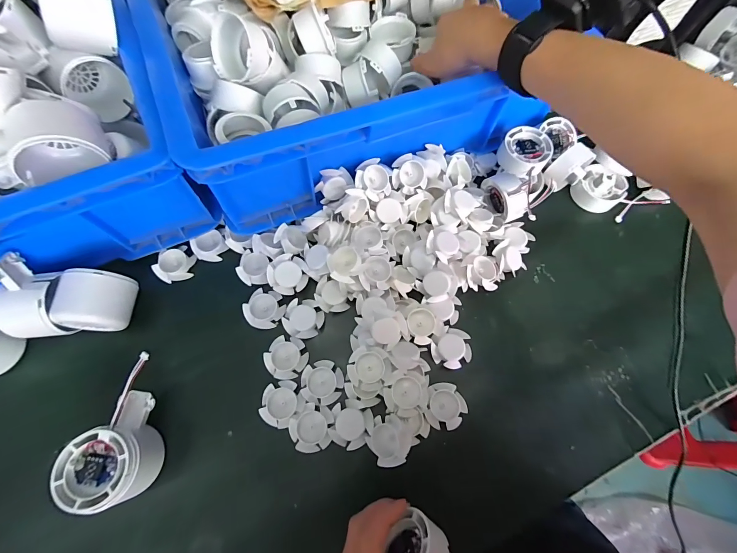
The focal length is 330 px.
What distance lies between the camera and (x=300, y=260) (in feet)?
1.132

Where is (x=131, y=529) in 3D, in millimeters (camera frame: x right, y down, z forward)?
(-192, 205, 265)

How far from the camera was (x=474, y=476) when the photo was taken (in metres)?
0.297

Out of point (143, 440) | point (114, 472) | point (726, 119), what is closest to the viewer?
point (726, 119)

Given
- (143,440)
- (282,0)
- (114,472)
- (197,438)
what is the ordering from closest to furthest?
(114,472)
(143,440)
(197,438)
(282,0)

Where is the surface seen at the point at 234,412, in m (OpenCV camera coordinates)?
(-0.136, 0.138, 0.332)

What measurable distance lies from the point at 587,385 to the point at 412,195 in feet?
0.861

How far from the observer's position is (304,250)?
13.68 inches

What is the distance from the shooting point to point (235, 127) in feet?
0.960

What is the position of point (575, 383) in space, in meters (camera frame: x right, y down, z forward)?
(0.207, 0.107, 0.326)

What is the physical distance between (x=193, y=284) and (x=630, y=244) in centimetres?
50.9

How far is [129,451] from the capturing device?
0.250m

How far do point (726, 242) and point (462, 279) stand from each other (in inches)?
7.59

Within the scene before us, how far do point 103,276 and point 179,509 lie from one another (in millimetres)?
214

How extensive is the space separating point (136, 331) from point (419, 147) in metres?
0.359

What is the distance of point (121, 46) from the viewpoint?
0.960 ft

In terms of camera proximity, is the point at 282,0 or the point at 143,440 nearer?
the point at 143,440

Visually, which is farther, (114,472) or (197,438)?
(197,438)

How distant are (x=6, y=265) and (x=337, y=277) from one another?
277 millimetres

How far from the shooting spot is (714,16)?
0.433 metres

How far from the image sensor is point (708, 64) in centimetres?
44.8

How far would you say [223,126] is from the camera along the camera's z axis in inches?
11.19

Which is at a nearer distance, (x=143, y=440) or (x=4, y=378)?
(x=143, y=440)
